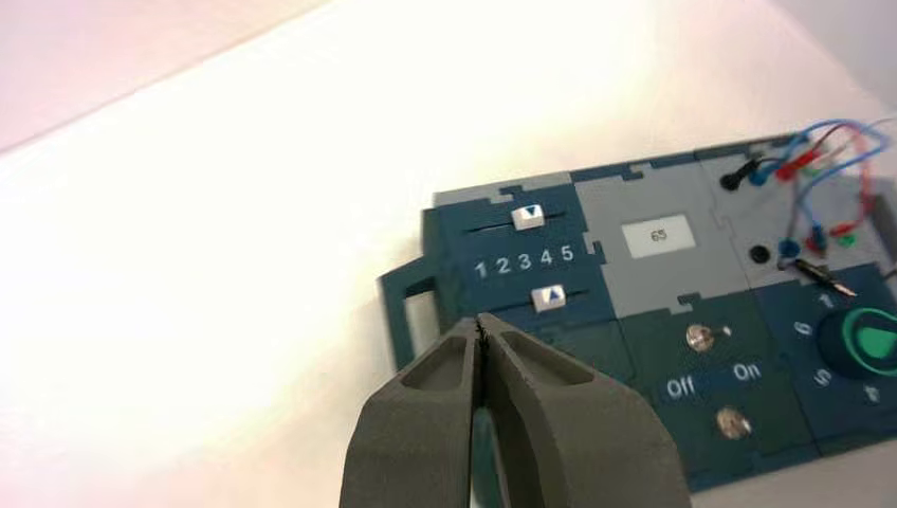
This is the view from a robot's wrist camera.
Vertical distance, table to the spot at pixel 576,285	8.8cm
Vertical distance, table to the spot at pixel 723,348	8.7cm
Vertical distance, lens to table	37.5cm
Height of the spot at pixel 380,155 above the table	0.0cm
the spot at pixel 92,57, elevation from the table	4.4cm
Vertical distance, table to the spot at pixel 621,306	8.8cm
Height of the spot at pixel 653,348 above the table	8.8cm
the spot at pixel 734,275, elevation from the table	8.7cm
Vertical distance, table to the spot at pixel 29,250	0.0cm
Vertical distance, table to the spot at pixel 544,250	8.8cm
